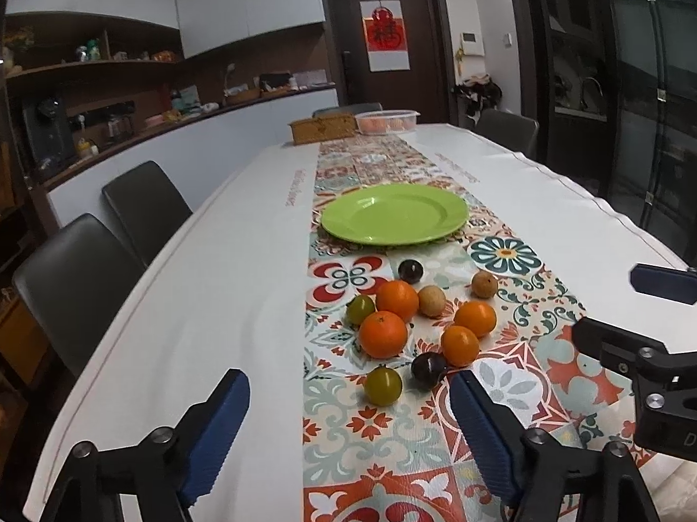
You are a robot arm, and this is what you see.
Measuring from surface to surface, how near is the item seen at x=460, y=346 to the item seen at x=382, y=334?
29 millimeters
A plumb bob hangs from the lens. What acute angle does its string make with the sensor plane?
32°
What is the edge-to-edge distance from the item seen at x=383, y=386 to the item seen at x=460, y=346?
41 millimeters
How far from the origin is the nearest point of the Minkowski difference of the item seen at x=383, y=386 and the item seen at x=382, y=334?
21 millimeters
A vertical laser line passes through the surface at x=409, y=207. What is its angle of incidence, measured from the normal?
4°
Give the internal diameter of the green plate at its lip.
190 millimeters
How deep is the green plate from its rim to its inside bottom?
16 millimeters
